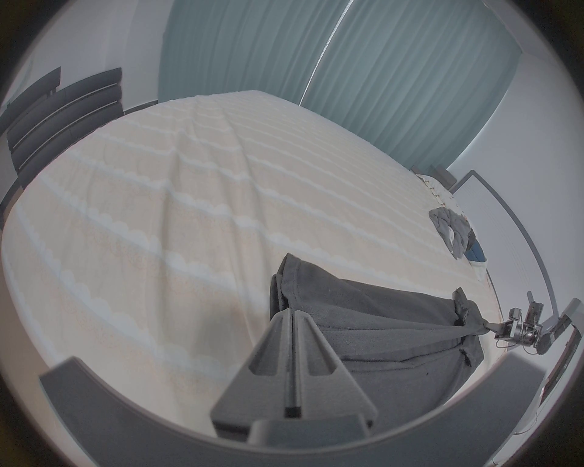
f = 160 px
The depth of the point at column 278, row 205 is 23 centimetres.
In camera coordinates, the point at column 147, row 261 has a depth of 11 centimetres.
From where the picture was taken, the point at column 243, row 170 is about 24 centimetres away.
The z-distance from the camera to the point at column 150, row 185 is 16 centimetres.
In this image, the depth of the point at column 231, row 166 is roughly 24 centimetres.
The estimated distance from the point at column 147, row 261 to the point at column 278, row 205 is 17 centimetres.
